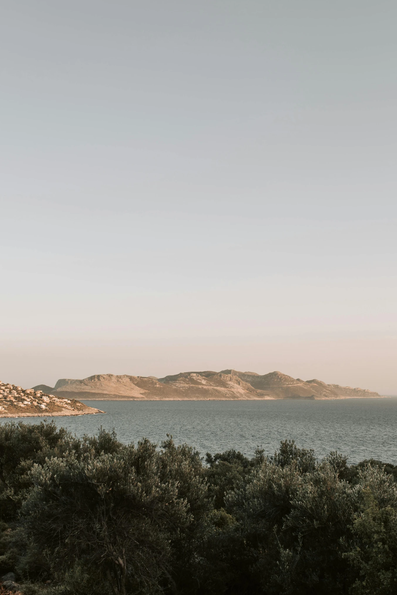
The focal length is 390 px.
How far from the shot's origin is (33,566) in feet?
55.4

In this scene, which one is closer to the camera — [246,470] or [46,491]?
[46,491]

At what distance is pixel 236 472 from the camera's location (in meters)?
31.3

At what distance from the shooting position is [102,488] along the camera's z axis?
12.2 meters

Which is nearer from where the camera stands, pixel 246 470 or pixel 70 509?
pixel 70 509

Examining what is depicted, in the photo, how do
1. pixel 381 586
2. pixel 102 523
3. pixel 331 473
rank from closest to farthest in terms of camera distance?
pixel 381 586
pixel 102 523
pixel 331 473

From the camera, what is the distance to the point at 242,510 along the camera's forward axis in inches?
631

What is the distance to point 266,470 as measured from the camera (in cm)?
1676

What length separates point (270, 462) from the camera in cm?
2208

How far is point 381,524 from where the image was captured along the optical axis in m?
9.26

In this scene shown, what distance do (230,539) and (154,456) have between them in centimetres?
479

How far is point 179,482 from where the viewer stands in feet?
52.4

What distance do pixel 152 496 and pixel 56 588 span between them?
183 inches

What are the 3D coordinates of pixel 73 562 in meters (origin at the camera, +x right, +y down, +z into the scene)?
(-4.22, 9.03, 12.67)

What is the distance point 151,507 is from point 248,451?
63894 millimetres

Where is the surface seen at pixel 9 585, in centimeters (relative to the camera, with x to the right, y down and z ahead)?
(-821, 1261, 1620)

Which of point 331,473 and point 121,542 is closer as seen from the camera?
point 121,542

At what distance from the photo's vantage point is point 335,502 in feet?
42.1

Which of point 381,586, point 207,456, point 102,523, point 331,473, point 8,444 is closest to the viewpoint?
point 381,586

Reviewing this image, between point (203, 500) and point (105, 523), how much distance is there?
5662 millimetres

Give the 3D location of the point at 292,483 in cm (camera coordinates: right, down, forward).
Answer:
(362, 730, 1496)

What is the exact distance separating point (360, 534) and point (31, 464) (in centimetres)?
2384

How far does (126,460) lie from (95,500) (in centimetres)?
161
